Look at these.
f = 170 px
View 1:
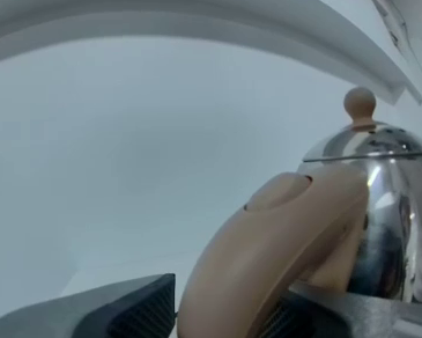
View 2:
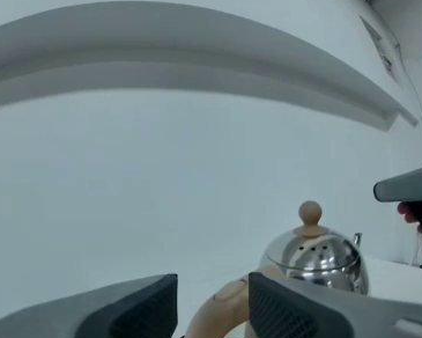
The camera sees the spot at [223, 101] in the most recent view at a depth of 519 mm.
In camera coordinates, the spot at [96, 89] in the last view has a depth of 411 mm.
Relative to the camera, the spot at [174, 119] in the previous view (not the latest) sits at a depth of 389 mm.
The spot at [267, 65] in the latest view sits 595 mm from the camera.
